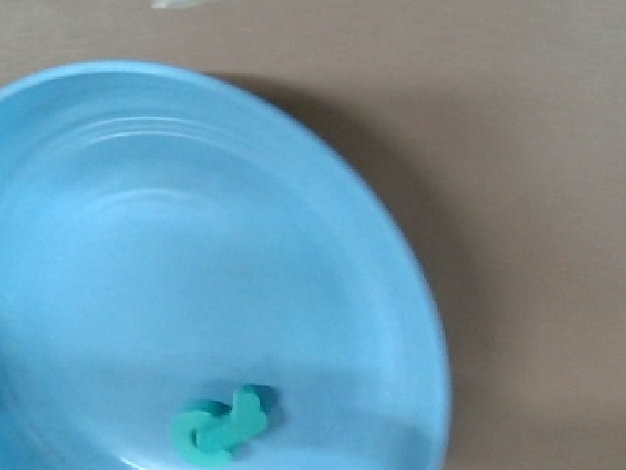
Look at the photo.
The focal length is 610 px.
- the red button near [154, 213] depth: No red button visible
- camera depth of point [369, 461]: 7.8 inches
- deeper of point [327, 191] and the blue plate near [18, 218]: The blue plate near [18, 218]
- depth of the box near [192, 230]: Not in frame
